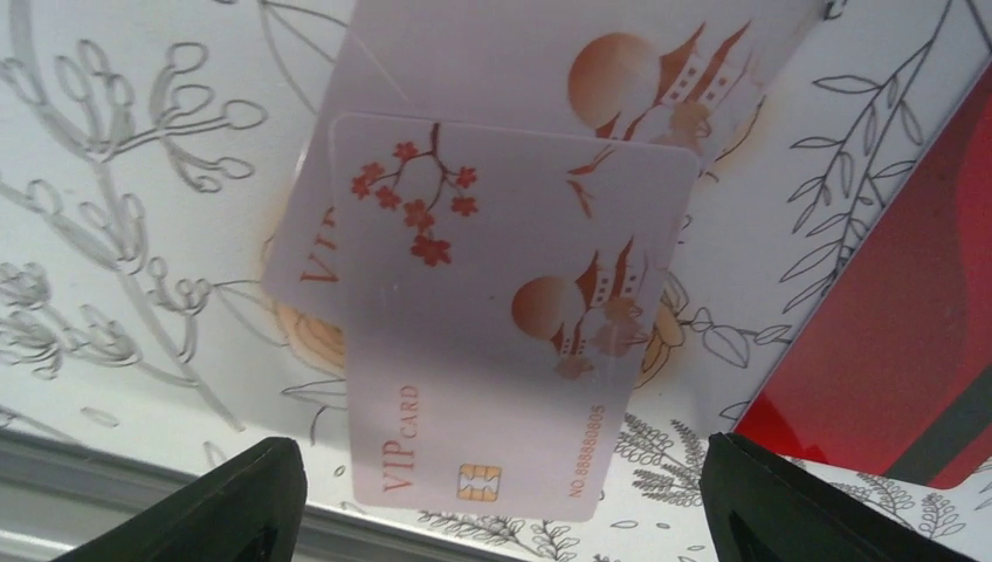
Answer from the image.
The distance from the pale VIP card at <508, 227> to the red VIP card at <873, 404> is 0.080 metres.
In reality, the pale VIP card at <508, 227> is 0.054 metres wide.
